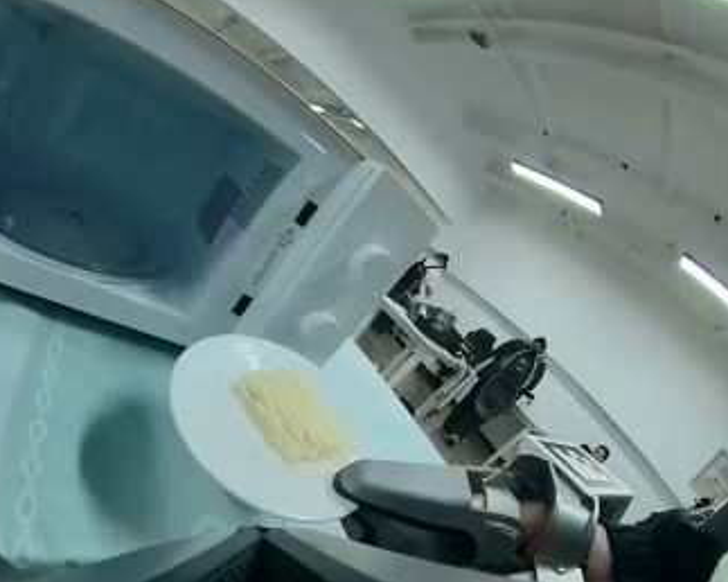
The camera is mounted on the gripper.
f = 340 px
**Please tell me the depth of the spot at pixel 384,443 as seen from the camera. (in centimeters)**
Maybe 48.2cm.

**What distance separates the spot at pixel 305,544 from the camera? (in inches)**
That's 3.1in.

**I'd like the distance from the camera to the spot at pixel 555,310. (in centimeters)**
456.3cm.

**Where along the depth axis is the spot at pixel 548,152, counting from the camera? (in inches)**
168.5in from the camera.

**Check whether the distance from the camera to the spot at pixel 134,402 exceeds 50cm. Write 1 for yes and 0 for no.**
0

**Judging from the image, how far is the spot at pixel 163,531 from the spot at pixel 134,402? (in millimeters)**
Best guess: 107mm.

